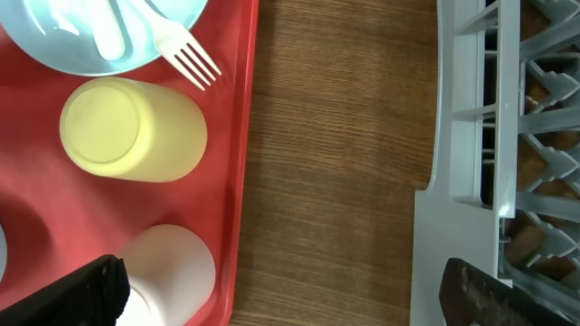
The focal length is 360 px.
(1) In a sideways sweep starting at the far left edge of the camera view, does the gripper line up with the yellow cup before or after its current spot?
Solution: before
(2) Which direction, left or right, would the yellow cup travel in this view if relocated to the gripper's other side?
Solution: right
(3) If every pixel's x were replaced by width minus x, which side would the red tray at 73,214 land on, left or right?
Solution: right
